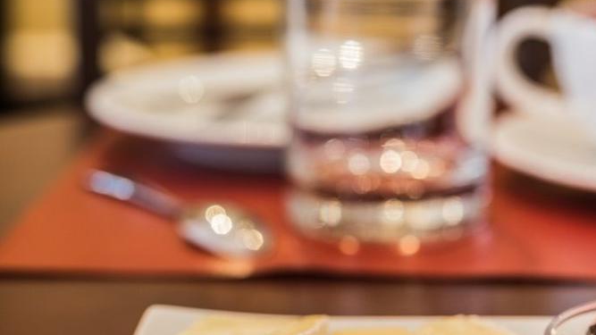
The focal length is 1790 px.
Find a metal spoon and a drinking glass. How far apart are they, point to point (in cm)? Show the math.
Metal spoon: at (192, 219), depth ≈ 67.4 cm
Drinking glass: at (388, 96), depth ≈ 70.0 cm
Difference in the image plane ≈ 8.7 cm
Depth difference = 70.0 − 67.4 = 2.6 cm
Total distance = √(difference in the image plane² + depth difference²) = √(8.7² + 2.6²) = 9.1 cm
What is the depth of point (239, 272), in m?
0.636
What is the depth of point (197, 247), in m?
0.662
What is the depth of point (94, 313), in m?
0.598
